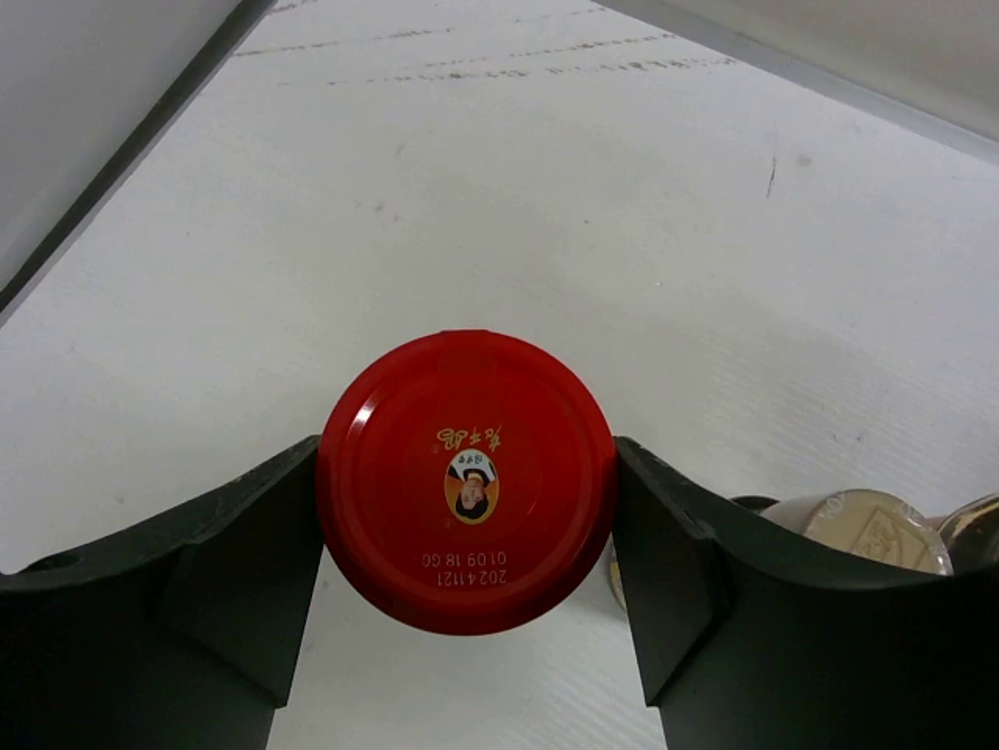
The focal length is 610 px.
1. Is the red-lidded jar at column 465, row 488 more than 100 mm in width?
nope
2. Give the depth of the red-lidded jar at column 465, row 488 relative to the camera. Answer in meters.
0.127 m
